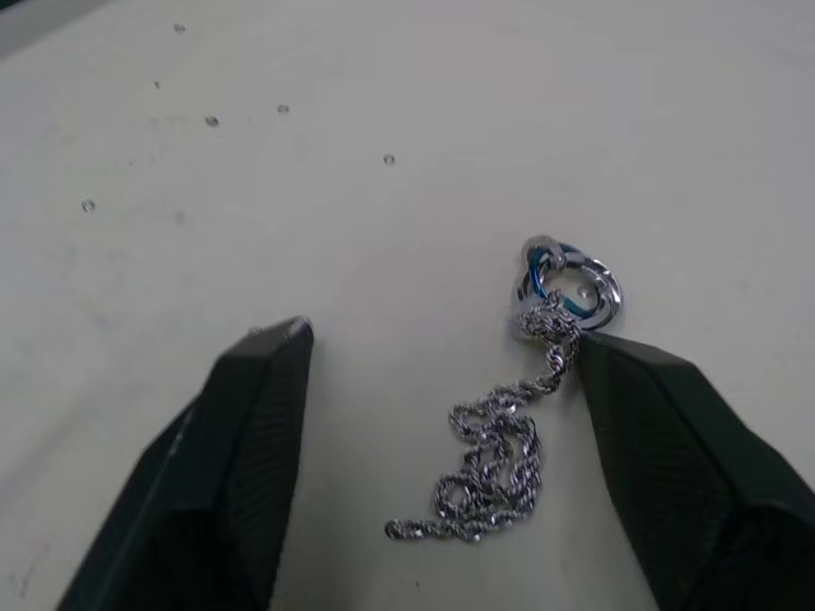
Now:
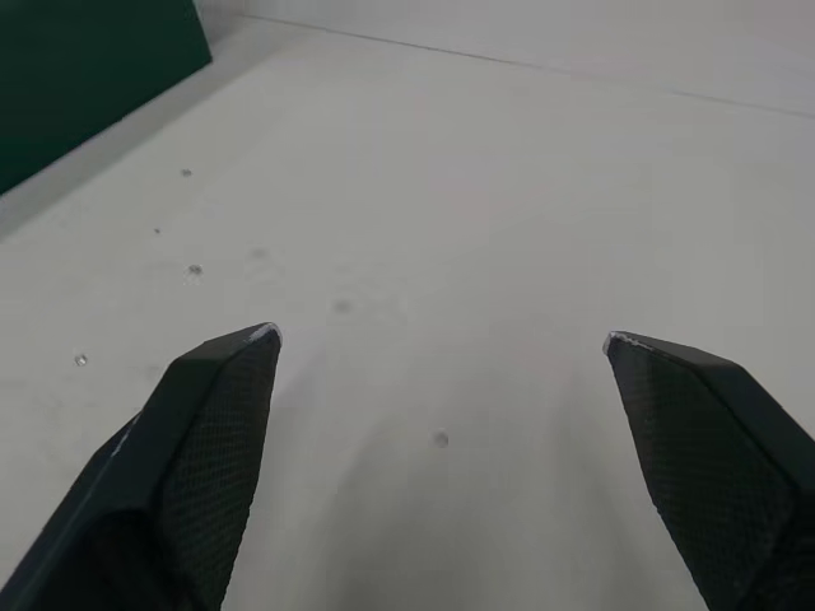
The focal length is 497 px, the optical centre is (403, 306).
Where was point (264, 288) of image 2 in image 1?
[292, 141]
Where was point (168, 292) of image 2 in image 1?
[181, 143]
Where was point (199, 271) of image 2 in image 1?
[215, 124]
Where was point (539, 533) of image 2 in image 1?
hidden
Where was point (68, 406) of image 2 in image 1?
[80, 253]
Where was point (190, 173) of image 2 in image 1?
[180, 32]
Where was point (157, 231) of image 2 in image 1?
[153, 85]
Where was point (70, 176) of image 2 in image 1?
[30, 25]
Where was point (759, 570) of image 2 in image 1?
on the gripper
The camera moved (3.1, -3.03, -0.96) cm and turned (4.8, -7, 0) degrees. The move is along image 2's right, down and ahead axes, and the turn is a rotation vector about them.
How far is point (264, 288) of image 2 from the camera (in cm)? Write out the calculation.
Match in image 1: (292, 141)
Lens distortion: small
With the camera's turn undone = (292, 141) rotated by (-4.8, 7, 0) degrees = (356, 189)
Shift in y = 189 − 288 = -99 px
Pixels from centre = 189 − 306 = -117 px
Depth = (focal length × move down − pixels from centre × move ahead) / shift = (497 × (-3.03) − (-117) × (-0.96)) / (-99) = (-1505.91 − 112.32) / (-99) = -1618.23 / (-99) = 16.3 cm
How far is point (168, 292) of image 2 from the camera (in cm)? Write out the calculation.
Match in image 1: (181, 143)
Lens distortion: small
With the camera's turn undone = (181, 143) rotated by (-4.8, 7, 0) degrees = (254, 194)
Shift in y = 194 − 292 = -98 px
Pixels from centre = 194 − 306 = -112 px
Depth = (focal length × move down − pixels from centre × move ahead) / shift = (497 × (-3.03) − (-112) × (-0.96)) / (-98) = (-1505.91 − 107.52) / (-98) = -1613.43 / (-98) = 16.5 cm
